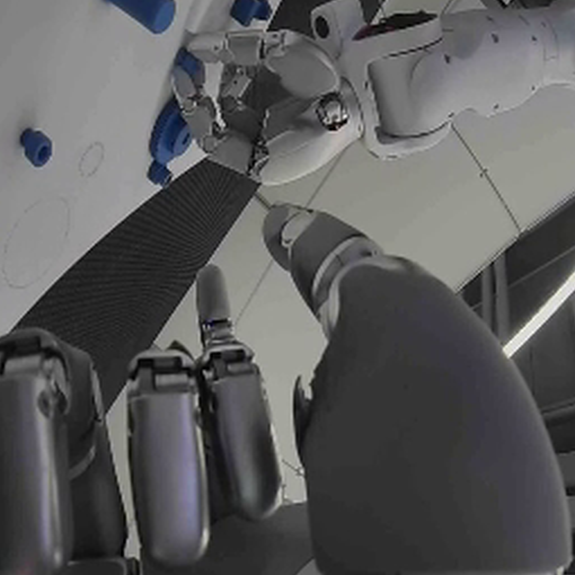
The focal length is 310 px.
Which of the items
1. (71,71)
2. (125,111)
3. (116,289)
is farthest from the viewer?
(116,289)

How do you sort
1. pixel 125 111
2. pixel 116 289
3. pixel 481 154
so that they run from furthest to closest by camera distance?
1. pixel 481 154
2. pixel 116 289
3. pixel 125 111

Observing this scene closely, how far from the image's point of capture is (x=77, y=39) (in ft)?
0.41

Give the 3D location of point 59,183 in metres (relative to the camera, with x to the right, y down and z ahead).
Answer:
(-0.163, -0.064, 0.181)

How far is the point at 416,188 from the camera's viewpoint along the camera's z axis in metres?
1.38

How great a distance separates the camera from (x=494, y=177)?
1.29m

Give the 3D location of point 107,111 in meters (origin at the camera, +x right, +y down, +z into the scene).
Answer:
(-0.130, -0.105, 0.189)

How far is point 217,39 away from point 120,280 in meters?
0.33

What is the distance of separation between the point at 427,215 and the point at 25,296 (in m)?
1.53

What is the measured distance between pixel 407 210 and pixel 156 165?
1345mm

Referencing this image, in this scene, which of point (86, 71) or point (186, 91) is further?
point (186, 91)

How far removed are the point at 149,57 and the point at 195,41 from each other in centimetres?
4.2

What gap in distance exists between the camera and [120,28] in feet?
0.49

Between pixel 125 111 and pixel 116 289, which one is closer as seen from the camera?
pixel 125 111

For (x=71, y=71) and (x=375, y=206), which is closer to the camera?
(x=71, y=71)

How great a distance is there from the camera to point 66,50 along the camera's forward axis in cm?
12.4

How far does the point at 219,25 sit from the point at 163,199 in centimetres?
22.3

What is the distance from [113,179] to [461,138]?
5.026 feet

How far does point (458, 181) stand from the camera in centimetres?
133.9

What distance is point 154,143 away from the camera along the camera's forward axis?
269 millimetres

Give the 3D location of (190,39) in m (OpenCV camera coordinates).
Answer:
(-0.080, -0.168, 0.221)

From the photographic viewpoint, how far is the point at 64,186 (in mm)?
188

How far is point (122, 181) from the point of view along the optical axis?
0.27m
